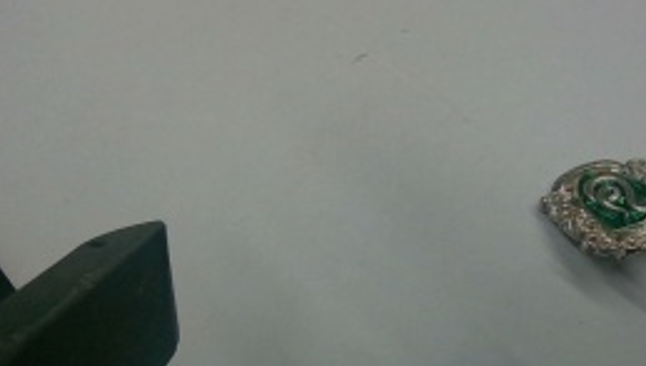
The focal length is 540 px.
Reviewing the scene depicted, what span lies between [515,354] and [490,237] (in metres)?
0.032

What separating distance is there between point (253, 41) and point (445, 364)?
0.411ft

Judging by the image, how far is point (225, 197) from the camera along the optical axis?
159mm

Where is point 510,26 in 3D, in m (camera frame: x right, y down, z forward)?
(0.065, -0.054, 0.183)

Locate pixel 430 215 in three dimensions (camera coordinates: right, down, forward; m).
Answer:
(0.030, 0.009, 0.148)

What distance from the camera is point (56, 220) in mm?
162

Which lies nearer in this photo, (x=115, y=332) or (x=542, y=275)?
(x=115, y=332)

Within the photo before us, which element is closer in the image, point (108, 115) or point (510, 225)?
point (510, 225)

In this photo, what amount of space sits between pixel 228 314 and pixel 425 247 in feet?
0.177

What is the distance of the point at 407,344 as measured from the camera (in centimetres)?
13.0

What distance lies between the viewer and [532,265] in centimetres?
13.7

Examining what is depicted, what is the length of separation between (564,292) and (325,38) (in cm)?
11.4

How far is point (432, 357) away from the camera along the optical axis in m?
0.128

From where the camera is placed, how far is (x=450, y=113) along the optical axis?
6.52 inches

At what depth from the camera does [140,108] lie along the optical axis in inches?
7.13

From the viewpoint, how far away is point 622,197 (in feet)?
0.428

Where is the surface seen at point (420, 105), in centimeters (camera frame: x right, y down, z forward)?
(3.1, -2.4, 16.9)

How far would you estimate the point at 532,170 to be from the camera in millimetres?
151

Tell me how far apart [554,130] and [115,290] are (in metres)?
0.131

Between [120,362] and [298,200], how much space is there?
83mm

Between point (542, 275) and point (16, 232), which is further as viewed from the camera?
point (16, 232)

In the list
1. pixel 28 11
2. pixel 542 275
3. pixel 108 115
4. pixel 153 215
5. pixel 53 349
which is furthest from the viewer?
pixel 28 11

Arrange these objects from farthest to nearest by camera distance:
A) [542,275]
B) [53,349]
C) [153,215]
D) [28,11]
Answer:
1. [28,11]
2. [153,215]
3. [542,275]
4. [53,349]
